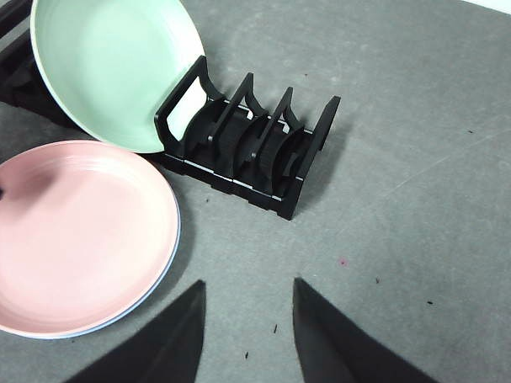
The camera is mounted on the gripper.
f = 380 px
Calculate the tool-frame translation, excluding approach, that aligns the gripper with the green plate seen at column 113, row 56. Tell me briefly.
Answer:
That's 144 millimeters left and 68 millimeters up.
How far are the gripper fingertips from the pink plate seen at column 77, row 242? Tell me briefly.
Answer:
I estimate 308 millimeters.
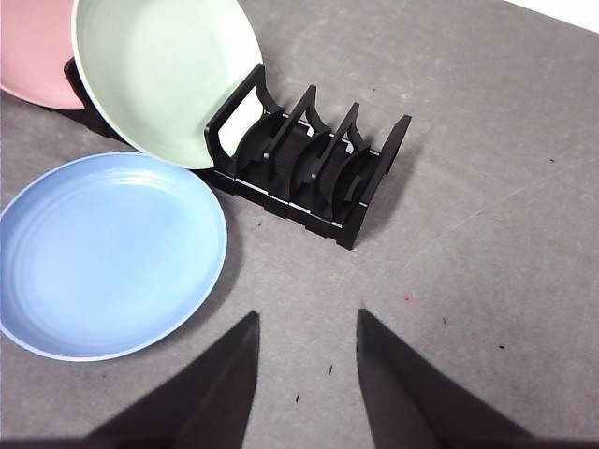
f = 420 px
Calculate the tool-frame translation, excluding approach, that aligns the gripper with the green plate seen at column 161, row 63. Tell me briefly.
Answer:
That's 139 millimeters left and 68 millimeters up.
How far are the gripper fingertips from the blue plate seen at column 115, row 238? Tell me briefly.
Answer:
I estimate 320 millimeters.
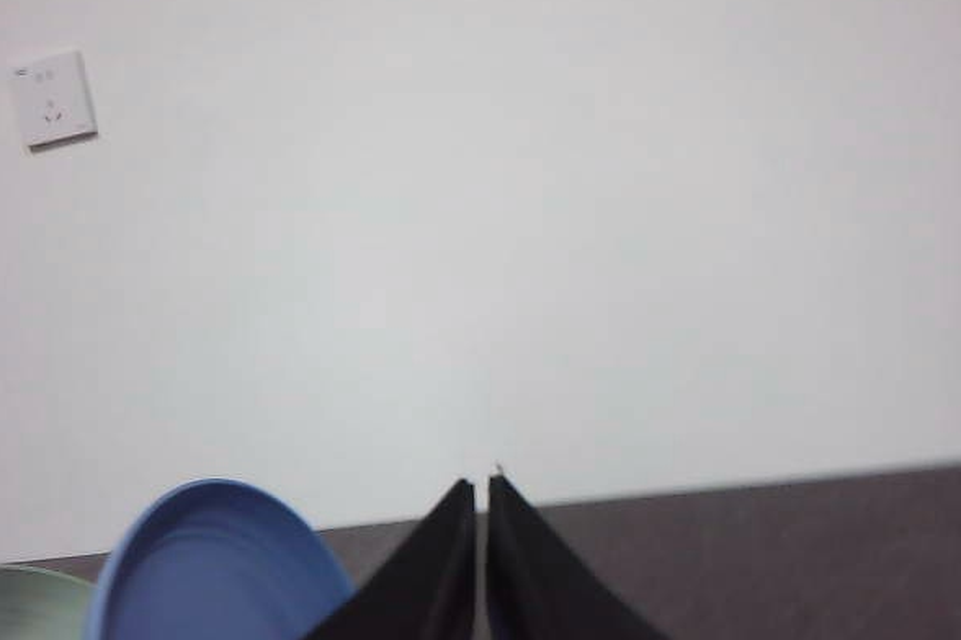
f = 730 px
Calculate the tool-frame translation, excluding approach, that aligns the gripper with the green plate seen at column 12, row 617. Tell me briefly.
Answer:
That's 259 millimeters left and 229 millimeters down.
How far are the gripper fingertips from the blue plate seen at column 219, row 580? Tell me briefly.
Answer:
I estimate 262 millimeters.
